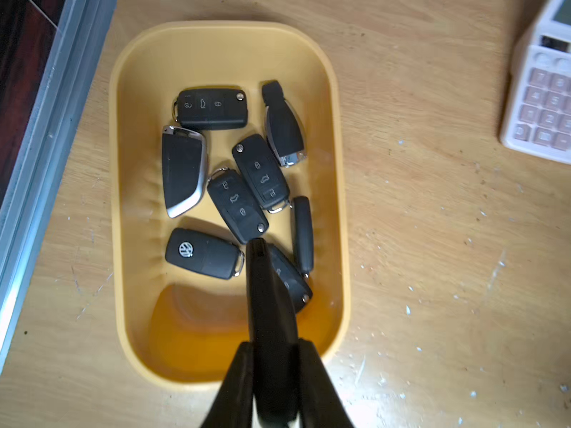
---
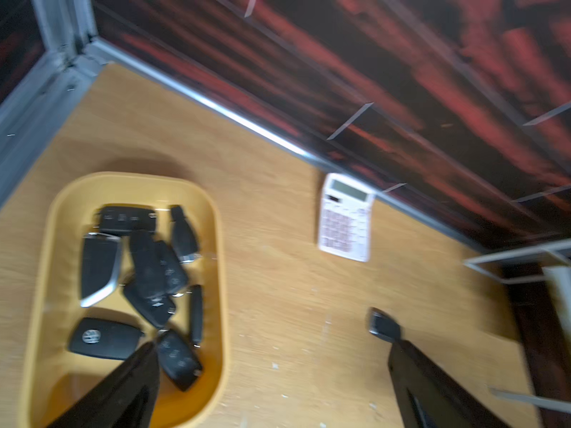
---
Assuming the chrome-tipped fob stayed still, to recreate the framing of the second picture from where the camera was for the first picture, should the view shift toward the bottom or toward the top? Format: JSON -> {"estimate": "toward the top"}
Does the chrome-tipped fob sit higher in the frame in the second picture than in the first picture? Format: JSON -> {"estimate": "no"}
